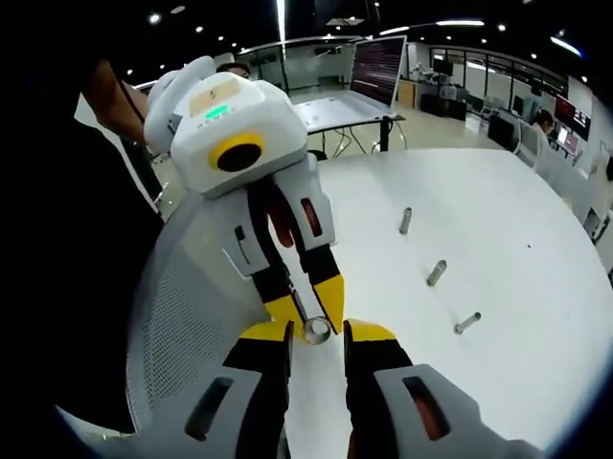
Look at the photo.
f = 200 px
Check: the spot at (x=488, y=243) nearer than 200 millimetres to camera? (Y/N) N.
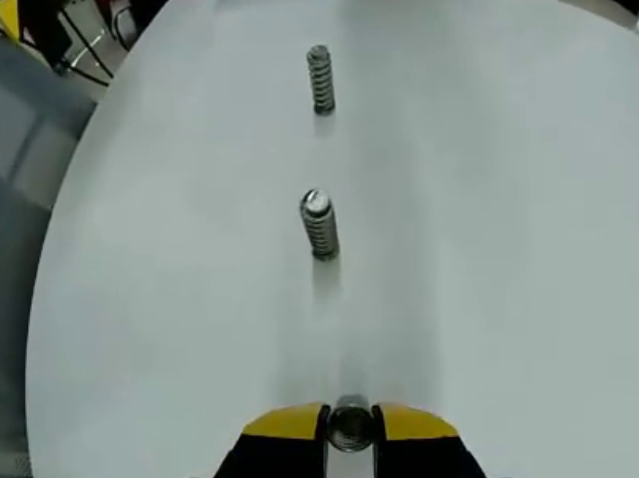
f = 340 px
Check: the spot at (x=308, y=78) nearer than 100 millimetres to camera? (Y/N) N.
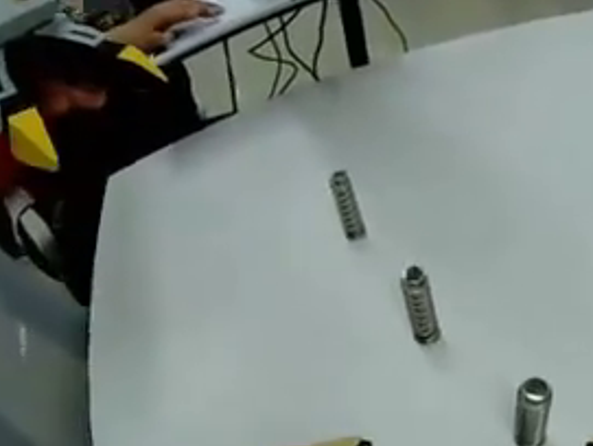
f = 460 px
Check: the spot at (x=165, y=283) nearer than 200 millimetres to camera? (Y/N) N.
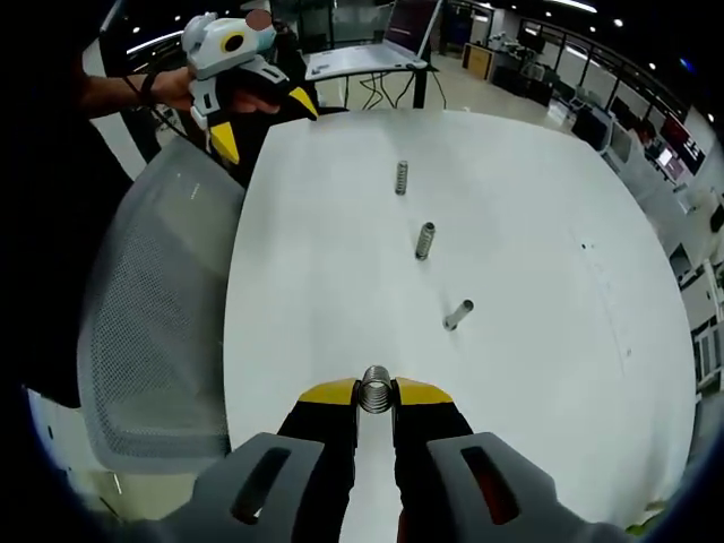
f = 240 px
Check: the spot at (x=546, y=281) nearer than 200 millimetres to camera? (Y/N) N.
